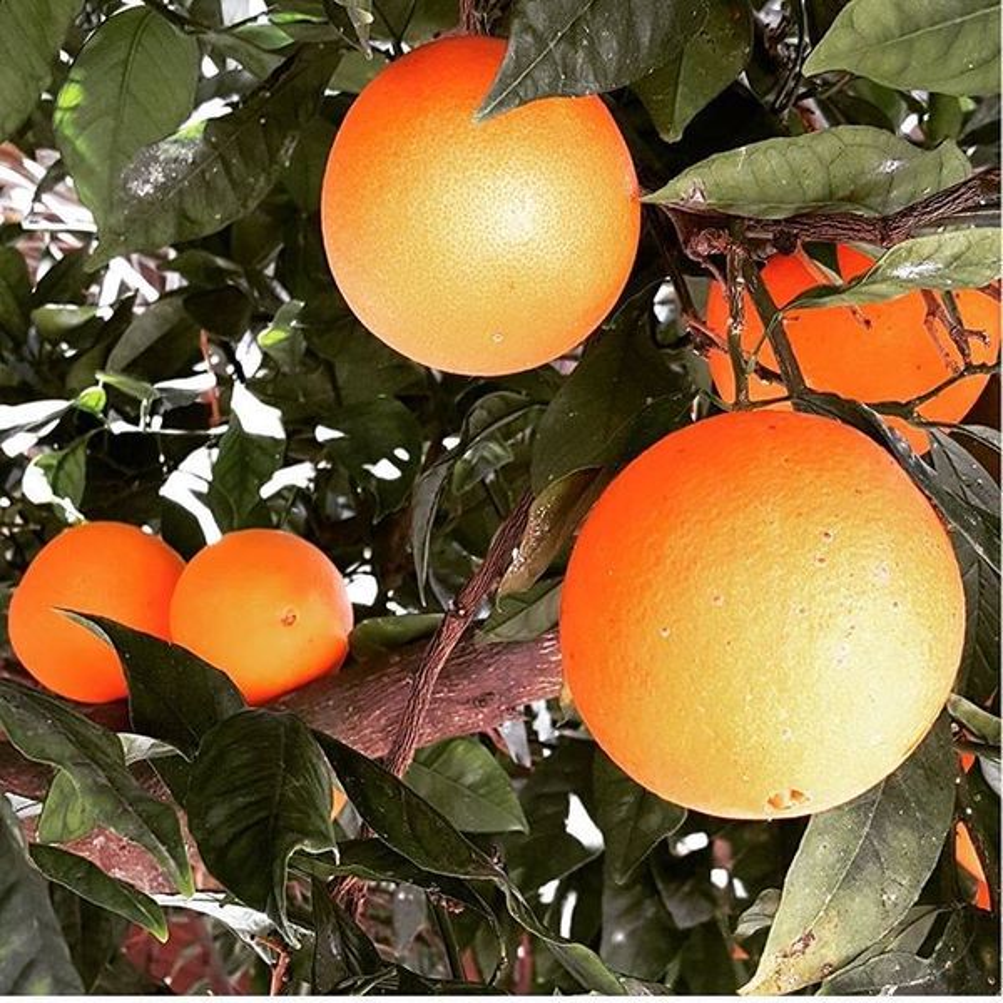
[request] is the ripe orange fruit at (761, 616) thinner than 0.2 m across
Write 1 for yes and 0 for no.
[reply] 1
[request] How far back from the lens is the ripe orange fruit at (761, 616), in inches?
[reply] 16.5 in
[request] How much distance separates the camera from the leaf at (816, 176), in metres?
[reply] 0.457 m
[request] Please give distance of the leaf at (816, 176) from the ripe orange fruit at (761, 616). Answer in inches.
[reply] 3.9 in
